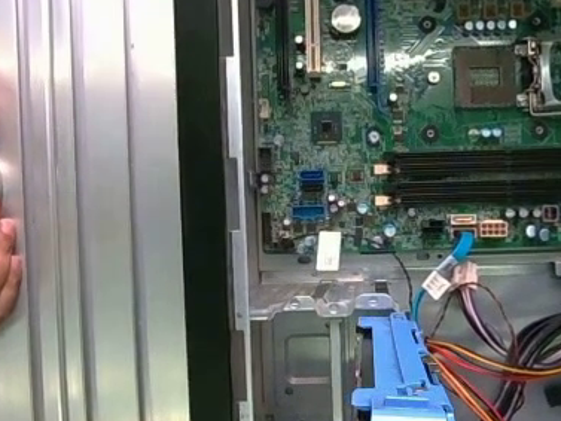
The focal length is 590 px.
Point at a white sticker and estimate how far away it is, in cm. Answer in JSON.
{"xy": [329, 241], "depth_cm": 35.2}
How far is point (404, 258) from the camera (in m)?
0.409
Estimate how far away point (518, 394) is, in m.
0.362
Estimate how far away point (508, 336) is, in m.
0.416
